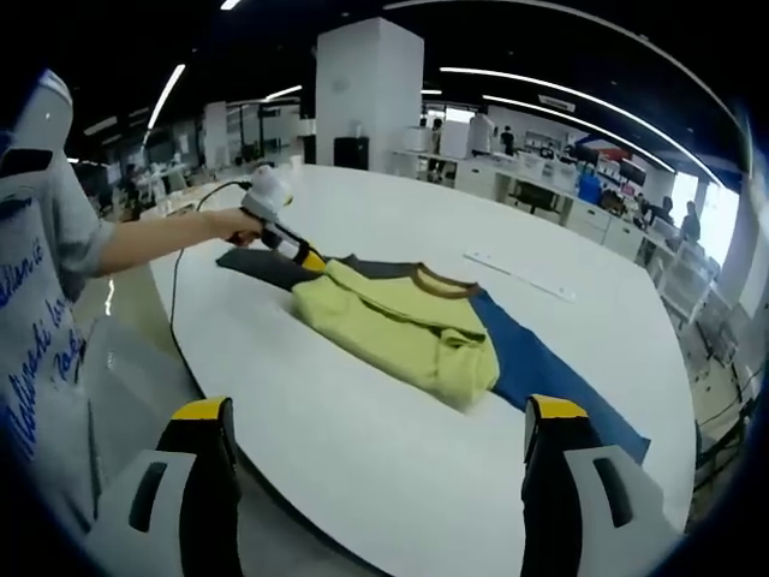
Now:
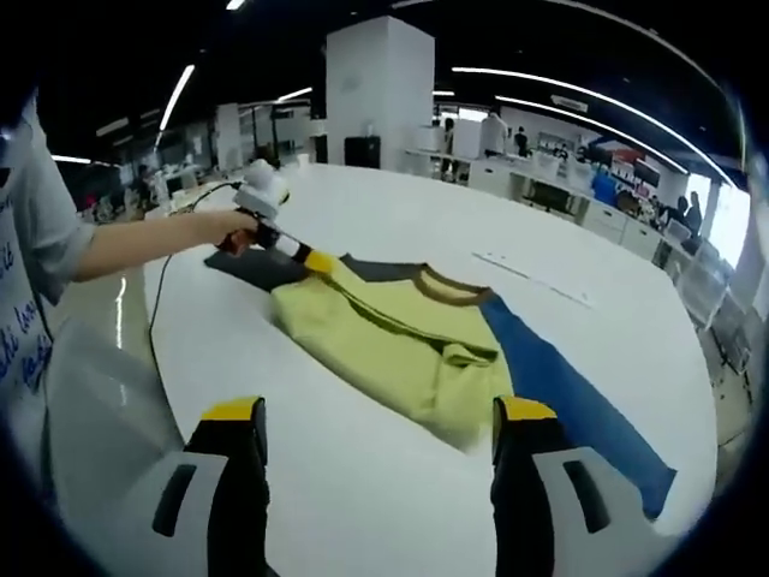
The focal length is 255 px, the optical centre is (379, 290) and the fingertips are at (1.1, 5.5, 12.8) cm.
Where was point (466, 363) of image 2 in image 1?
[460, 344]
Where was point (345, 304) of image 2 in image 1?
[355, 299]
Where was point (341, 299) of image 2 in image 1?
[352, 295]
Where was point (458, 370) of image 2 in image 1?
[453, 350]
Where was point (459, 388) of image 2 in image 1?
[455, 364]
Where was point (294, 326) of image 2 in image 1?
[314, 317]
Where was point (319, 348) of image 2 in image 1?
[336, 334]
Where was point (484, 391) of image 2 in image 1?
[475, 365]
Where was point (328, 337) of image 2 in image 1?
[344, 325]
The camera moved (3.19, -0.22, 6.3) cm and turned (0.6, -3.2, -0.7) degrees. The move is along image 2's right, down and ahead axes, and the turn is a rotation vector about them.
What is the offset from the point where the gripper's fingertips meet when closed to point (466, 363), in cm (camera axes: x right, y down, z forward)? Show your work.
Match in image 1: (460, 344)
Lens distortion: too large to triangulate
Estimated depth ≈ 26.9 cm
Right of the camera ≈ 9.9 cm
Down from the camera ≈ 8.3 cm
From the fingertips = (right, down, depth) - fingertips = (9.9, 8.3, 26.9) - (1.1, 5.5, 12.8) = (8.8, 2.8, 14.1) cm
Between the fingers? no
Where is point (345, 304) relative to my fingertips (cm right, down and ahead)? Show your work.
Match in image 1: (355, 299)
Lens distortion: small
Corrected for the turn = (355, 299) rotated by (-0.6, 3.2, 0.7) degrees = (369, 301)
Parallax in x = 369 - 345 = 24 px
Pixels from centre = 369 - 379 = -10 px
Depth = (focal length × move right - pixels from centre × move ahead) / parallax = (255 × 3.19 - (-10) × 6.3) / 24 = (813.45 - (-63)) / 24 = 876.45 / 24 = 36.5 cm
Right of the camera = (x - centre x) × depth / focal length = (345 - 379) × 36.5 / 255 = -4.9 cm
Down from the camera = (y - centre y) × depth / focal length = (304 - 290) × 36.5 / 255 = 2.0 cm
From the fingertips = (right, down, depth) - fingertips = (-4.9, 2.0, 36.5) - (1.1, 5.5, 12.8) = (-6.0, -3.5, 23.7) cm
Between the fingers? no
